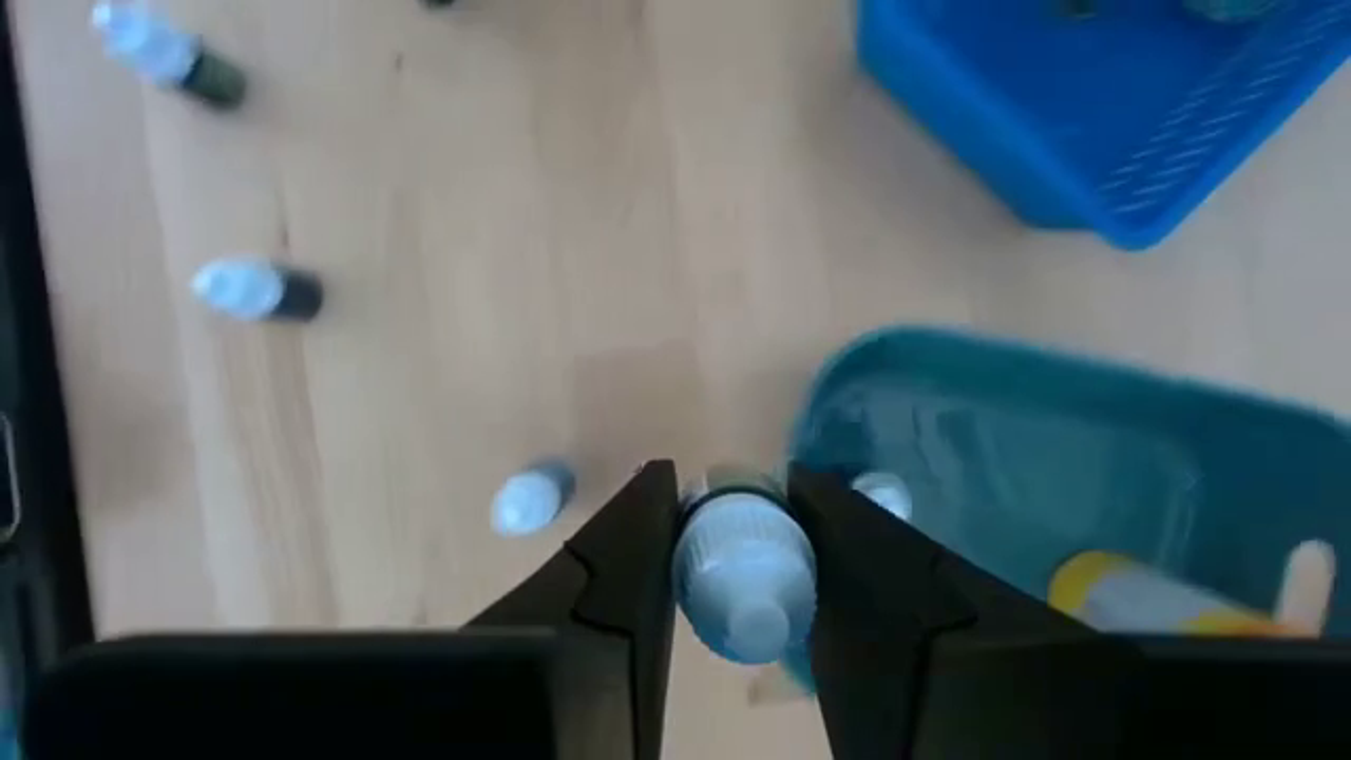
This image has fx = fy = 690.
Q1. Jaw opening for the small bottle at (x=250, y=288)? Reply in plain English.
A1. It's about 1.9 centimeters across.

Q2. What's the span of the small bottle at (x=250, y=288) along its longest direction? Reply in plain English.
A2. I'd guess 4.3 centimeters.

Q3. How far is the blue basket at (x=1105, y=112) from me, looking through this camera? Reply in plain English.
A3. Roughly 23.1 centimeters.

